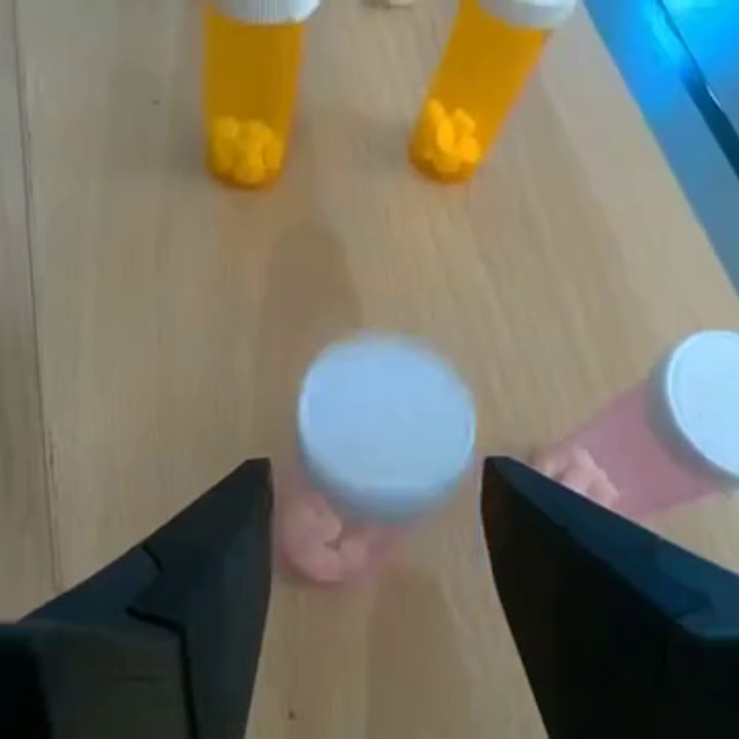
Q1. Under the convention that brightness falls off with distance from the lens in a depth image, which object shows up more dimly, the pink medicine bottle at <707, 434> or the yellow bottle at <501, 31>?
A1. The yellow bottle

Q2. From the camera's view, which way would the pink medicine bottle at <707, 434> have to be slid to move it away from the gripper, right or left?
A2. Right

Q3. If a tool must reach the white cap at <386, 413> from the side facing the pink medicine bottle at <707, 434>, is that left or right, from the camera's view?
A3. Right

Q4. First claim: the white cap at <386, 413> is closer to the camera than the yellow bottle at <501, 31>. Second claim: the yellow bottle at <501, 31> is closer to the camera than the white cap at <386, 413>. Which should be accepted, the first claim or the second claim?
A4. The first claim

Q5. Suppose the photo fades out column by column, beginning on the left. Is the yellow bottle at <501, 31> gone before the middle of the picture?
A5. No

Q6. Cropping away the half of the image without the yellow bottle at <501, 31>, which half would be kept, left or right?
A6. Right

